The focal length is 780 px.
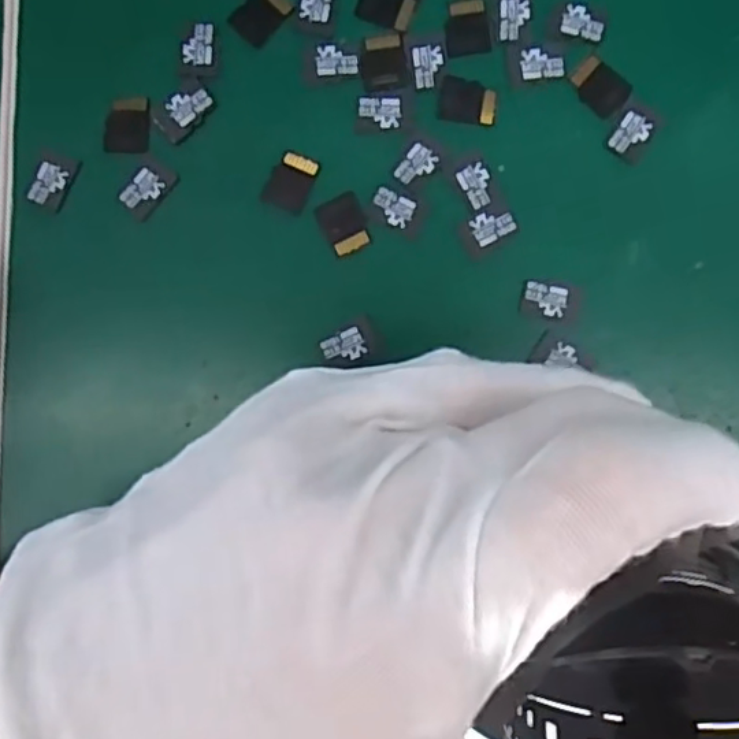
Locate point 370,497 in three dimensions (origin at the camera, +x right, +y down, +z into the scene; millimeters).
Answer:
(0, 21, 126)

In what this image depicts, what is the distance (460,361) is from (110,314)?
0.094 m

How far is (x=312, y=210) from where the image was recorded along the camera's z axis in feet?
0.668

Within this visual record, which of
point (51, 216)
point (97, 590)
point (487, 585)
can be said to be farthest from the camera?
point (51, 216)

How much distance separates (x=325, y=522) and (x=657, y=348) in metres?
0.118

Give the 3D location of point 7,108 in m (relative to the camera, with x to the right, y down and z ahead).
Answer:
(-0.095, -0.069, 0.201)

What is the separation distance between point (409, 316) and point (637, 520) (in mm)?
98

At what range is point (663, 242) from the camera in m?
0.206

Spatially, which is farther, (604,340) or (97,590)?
(604,340)

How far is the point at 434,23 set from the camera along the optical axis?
0.676ft

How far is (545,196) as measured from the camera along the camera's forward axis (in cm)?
20.5

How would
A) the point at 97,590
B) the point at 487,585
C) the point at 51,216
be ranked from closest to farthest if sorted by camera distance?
the point at 487,585
the point at 97,590
the point at 51,216

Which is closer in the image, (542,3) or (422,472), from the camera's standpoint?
(422,472)

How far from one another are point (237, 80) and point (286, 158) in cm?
2.5

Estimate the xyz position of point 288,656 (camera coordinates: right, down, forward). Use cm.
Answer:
(-1.3, 4.5, 12.1)

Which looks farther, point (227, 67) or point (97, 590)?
point (227, 67)

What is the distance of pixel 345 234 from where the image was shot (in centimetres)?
20.3

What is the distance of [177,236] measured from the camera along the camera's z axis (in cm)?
20.3

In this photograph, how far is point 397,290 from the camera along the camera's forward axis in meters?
0.203

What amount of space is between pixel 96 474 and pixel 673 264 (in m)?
0.160

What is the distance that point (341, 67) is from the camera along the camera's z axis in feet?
0.672

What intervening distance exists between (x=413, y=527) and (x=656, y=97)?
0.144 m

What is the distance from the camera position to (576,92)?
0.679 ft
